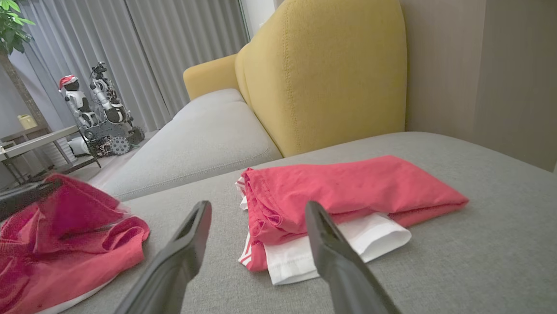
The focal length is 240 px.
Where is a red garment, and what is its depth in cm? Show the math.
Location: (382, 185)
Endpoints: (248, 220), (467, 200)
Span in the image = sqrt((467 - 248)^2 + (220 - 200)^2) = 220 px
Actual span ≈ 22.4 cm
Depth = focal length * actual span / span in the image = 240 * 22.4 / 220 = 24.4 cm
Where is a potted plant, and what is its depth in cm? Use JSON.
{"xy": [1, 22], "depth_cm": 230.7}
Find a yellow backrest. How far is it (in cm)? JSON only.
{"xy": [322, 61], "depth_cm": 51.7}
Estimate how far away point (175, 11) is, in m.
3.07
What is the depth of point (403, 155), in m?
0.37
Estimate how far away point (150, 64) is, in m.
3.30
